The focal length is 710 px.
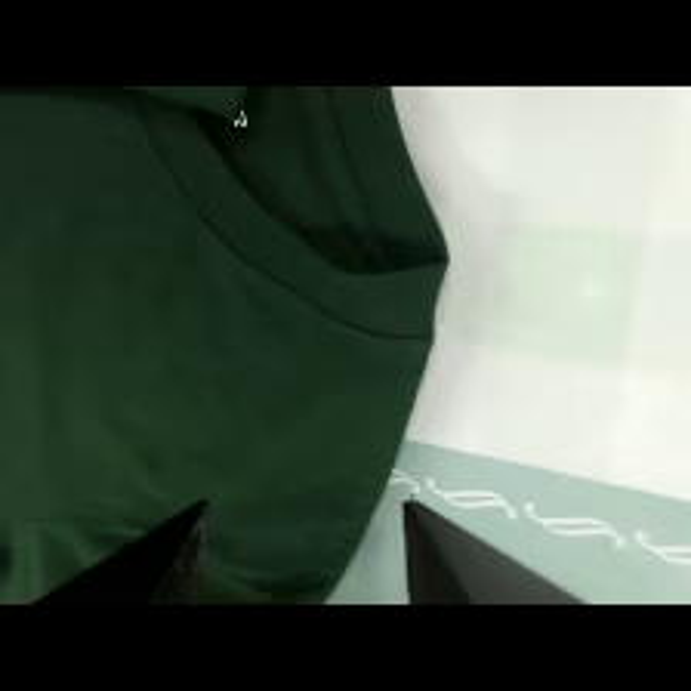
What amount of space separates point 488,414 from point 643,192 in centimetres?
8.2

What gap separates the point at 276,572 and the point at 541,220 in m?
0.18

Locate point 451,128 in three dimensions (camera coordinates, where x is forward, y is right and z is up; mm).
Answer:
(202, 43, 73)

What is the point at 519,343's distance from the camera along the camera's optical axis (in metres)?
0.22

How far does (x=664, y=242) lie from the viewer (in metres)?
0.19

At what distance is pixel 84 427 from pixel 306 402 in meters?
0.12

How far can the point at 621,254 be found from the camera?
19.4 centimetres

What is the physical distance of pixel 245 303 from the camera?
10.23 inches

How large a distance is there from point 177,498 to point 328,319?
12.2 centimetres

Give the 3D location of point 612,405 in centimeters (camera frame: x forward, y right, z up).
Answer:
(21.3, 9.4, -0.6)

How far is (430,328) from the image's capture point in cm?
22.7

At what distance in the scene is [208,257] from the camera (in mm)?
260

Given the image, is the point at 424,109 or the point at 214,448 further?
the point at 214,448

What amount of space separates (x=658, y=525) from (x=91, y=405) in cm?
23.2

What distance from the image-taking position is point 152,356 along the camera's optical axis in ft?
0.95

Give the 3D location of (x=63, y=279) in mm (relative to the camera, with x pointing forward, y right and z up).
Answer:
(294, -98, 44)

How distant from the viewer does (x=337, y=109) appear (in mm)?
212

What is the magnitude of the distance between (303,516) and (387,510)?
0.04 m

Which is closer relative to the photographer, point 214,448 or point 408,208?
point 408,208

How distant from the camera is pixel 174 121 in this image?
0.794 ft
